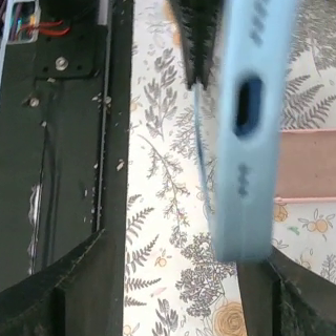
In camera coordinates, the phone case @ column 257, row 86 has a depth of 0.074 m.
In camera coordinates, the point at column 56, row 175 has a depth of 0.447 m.
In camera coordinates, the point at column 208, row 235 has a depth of 0.410 m.
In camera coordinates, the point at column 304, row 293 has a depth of 0.084 m.
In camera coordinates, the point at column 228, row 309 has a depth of 0.387 m.
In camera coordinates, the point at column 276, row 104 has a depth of 0.075 m.
